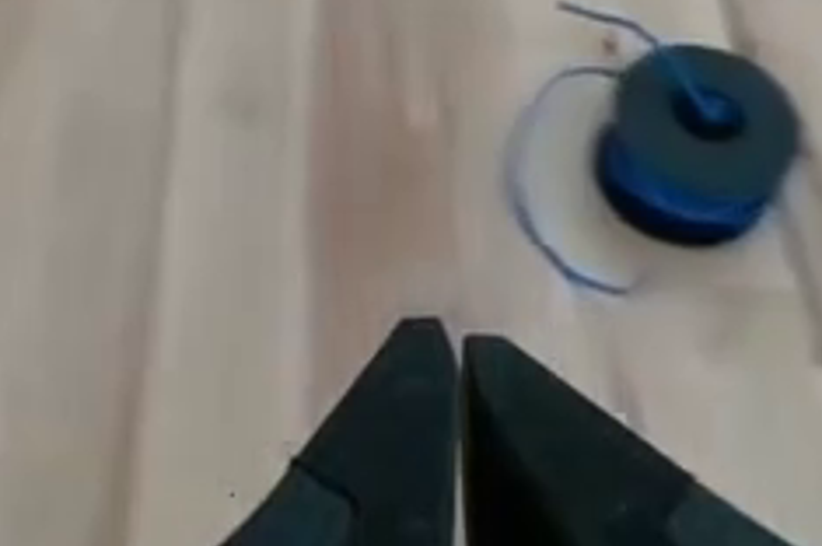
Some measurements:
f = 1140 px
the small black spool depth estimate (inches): 15.4
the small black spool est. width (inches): 2.4
